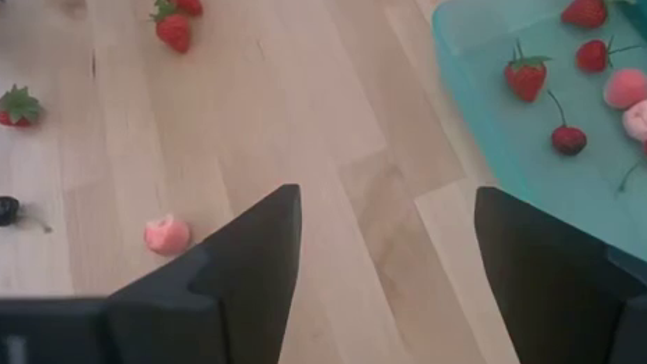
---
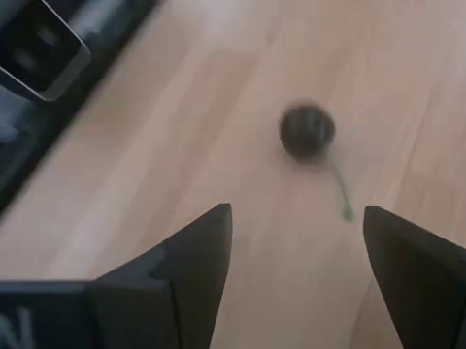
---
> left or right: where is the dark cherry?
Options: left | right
right
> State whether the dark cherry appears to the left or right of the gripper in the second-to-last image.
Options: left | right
left
